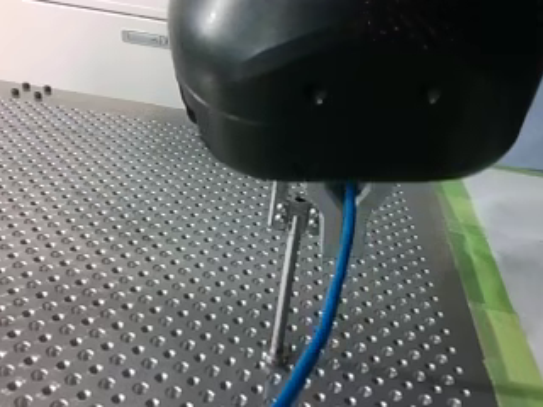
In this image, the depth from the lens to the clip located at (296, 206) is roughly 11.4 inches.
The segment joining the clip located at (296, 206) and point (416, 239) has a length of 10.3 inches.
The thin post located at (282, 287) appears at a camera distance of 12.6 inches.
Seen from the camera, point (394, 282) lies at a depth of 17.5 inches.
